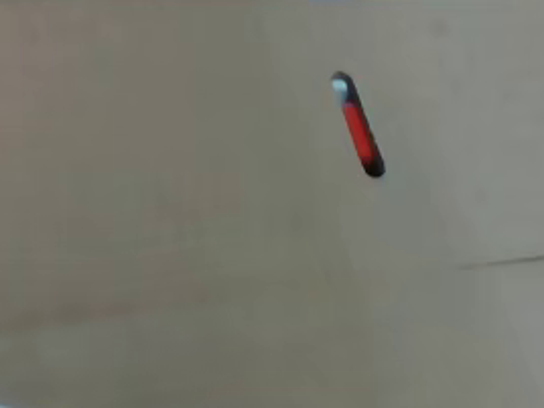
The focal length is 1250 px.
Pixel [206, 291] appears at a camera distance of 23.6 cm.
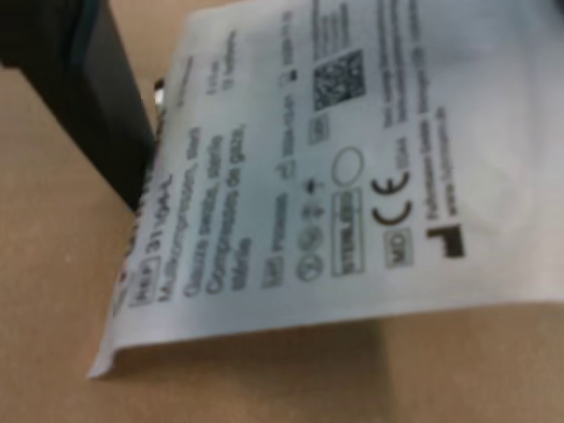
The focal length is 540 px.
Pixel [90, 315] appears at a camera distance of 9.9 cm.
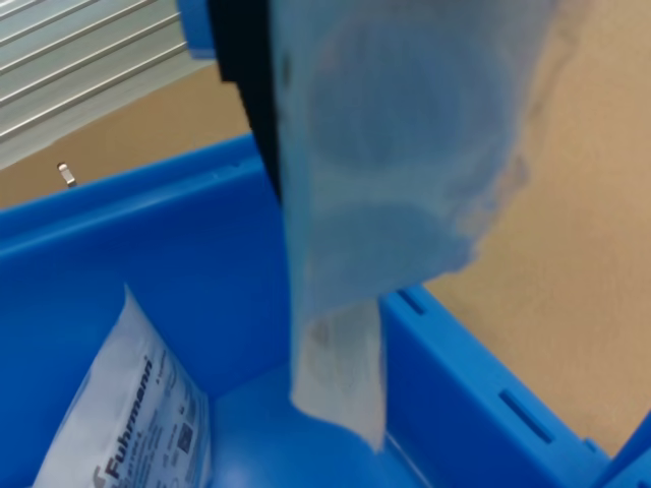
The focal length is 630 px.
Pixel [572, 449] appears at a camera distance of 19.4 cm.
